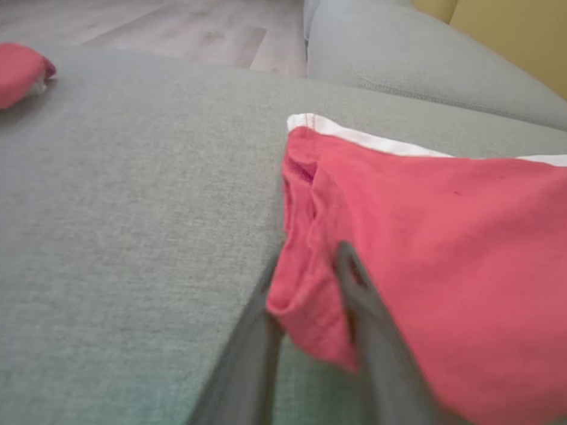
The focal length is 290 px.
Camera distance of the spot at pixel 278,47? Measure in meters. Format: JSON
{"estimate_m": 1.765}
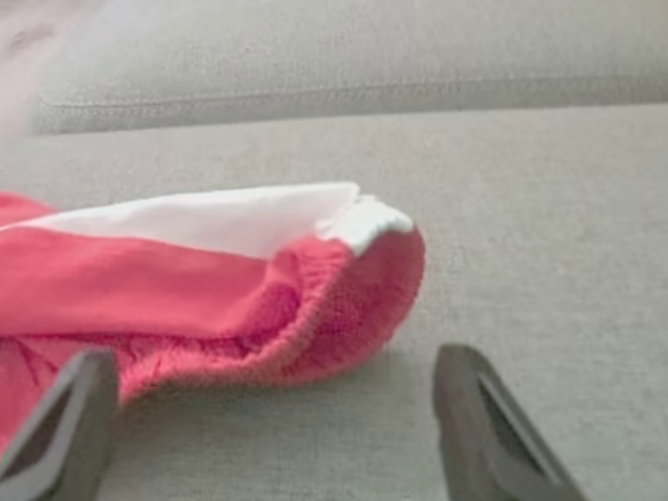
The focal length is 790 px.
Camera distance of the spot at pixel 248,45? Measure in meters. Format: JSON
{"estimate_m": 0.606}
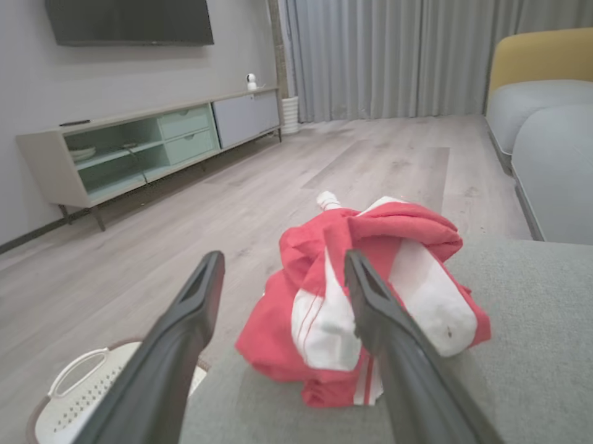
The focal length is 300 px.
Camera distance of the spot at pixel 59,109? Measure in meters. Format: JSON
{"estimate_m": 1.553}
